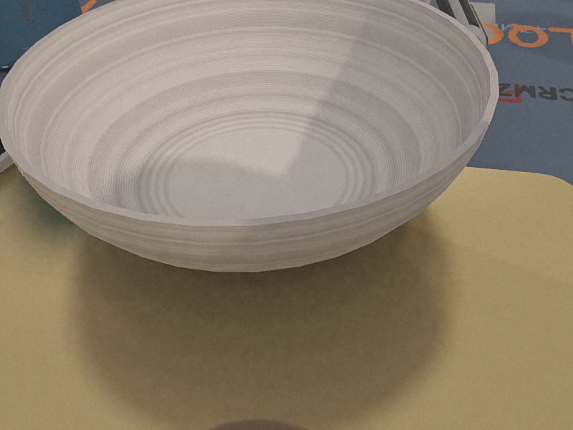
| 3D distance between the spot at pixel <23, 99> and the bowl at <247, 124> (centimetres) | 10.7 |
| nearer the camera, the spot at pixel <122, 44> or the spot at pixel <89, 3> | spot at pixel <122, 44> |
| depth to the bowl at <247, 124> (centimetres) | 33.6 |
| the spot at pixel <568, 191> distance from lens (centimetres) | 29.5 |
